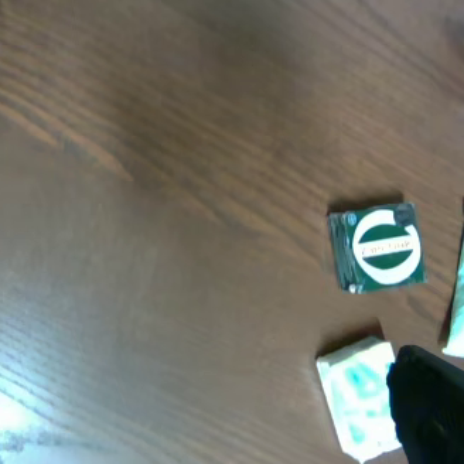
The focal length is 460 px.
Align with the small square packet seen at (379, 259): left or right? right
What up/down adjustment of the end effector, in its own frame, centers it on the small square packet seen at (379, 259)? down: 4.4 inches
